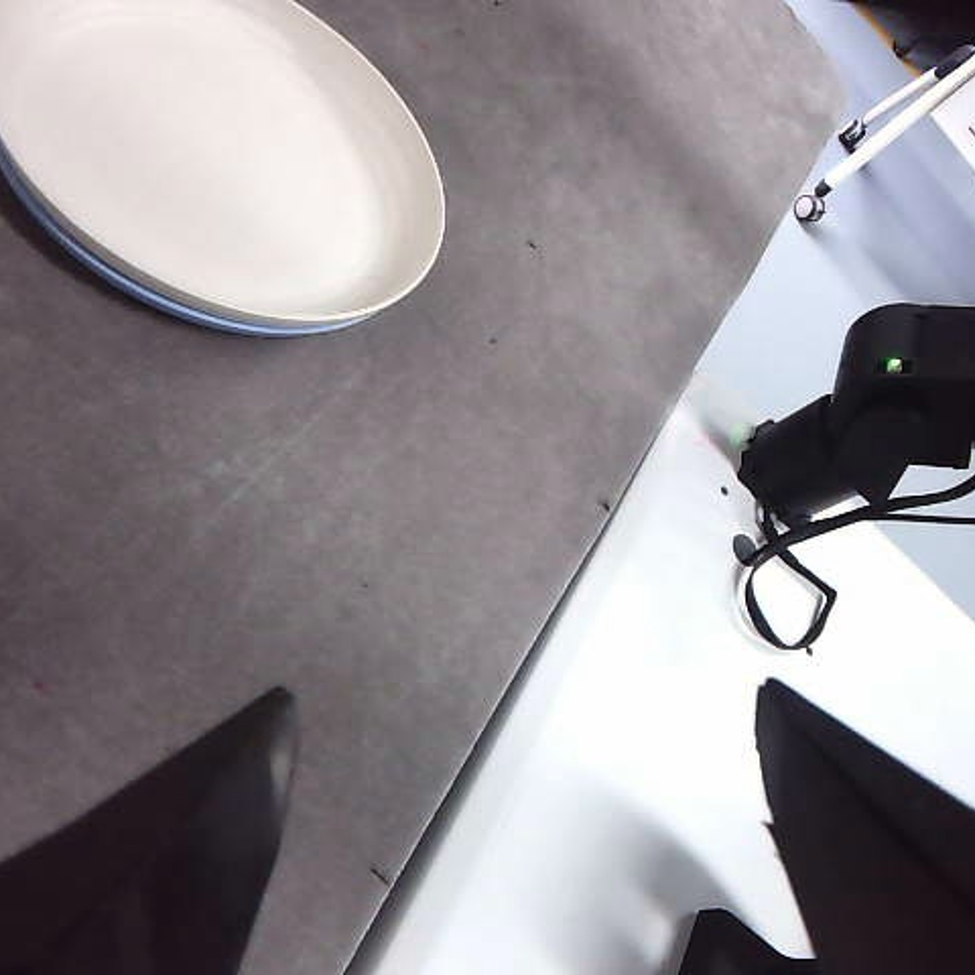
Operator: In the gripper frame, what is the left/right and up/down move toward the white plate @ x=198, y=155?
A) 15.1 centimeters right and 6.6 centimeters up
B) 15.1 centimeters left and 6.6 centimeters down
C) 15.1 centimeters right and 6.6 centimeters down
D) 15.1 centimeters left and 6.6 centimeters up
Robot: D)
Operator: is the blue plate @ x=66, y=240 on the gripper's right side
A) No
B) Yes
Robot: A)
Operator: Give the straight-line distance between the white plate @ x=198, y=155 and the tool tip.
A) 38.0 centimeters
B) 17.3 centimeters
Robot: A)
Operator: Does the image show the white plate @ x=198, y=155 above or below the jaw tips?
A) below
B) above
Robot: B)
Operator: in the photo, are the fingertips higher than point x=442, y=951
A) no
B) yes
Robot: B)
